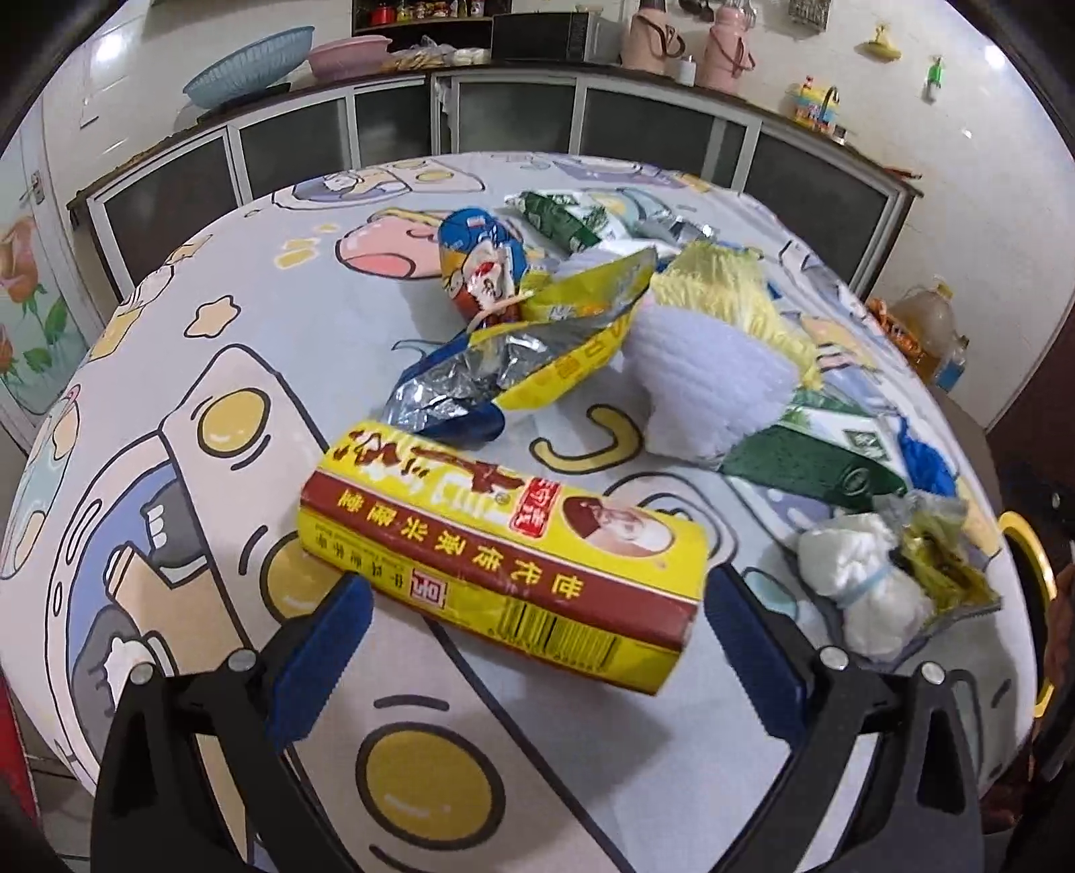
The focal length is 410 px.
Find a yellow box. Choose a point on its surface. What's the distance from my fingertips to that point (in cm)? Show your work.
Where the fingertips would meet: at (536, 564), depth ≈ 13.1 cm
Yellow box: at (576, 580), depth ≈ 10.1 cm
Ahead = object depth - fingertip depth = 10.1 - 13.1 = -3.0 cm
Right of the fingertips ≈ 1.0 cm
Down from the fingertips ≈ -0.4 cm
Total distance = √(ahead² + right² + down²) = √((-3.0)² + 1.0² + (-0.4)²) = 3.2 cm
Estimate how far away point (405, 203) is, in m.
0.36
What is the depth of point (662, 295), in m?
0.22
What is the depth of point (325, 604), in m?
0.09
